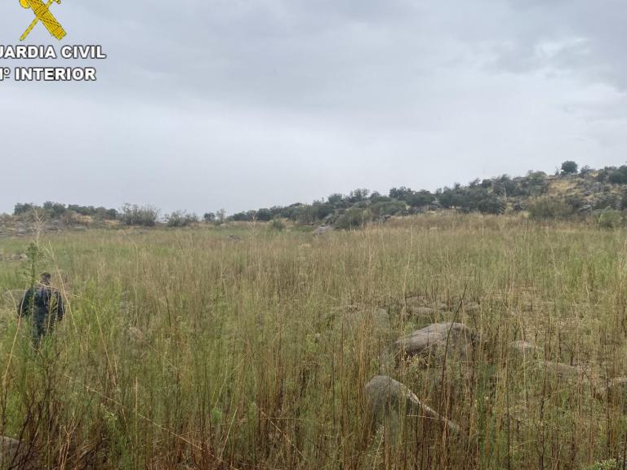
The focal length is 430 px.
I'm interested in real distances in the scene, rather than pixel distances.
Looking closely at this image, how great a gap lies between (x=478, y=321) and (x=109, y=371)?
144 inches

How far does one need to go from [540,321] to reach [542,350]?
1311 millimetres

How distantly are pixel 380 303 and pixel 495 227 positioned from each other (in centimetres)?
1186

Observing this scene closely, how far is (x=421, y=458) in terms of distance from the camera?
214 cm

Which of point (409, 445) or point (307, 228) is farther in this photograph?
point (307, 228)

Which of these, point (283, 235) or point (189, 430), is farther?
point (283, 235)

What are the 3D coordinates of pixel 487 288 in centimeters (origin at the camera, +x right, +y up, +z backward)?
(240, -74, -569)

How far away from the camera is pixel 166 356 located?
355 centimetres

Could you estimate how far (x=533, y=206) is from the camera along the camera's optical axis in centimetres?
1935

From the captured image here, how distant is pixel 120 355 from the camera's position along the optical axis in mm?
3560

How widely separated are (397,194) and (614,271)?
134ft

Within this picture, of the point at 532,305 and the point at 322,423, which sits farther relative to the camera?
the point at 532,305

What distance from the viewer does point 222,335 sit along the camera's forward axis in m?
4.06

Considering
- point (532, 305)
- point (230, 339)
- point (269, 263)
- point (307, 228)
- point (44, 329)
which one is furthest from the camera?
point (307, 228)

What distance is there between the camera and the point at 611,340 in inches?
164

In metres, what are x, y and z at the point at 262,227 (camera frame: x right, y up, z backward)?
(-3.20, 0.49, -27.99)

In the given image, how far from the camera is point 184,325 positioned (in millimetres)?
3940

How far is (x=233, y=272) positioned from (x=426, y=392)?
5.66 meters

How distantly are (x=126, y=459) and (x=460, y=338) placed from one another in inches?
115

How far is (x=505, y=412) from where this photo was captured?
280 centimetres

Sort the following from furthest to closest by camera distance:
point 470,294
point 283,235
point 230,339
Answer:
point 283,235 → point 470,294 → point 230,339

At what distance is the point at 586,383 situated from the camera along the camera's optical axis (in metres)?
3.23

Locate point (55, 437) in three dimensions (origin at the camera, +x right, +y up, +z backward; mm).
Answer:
(-1377, -1094, -2447)
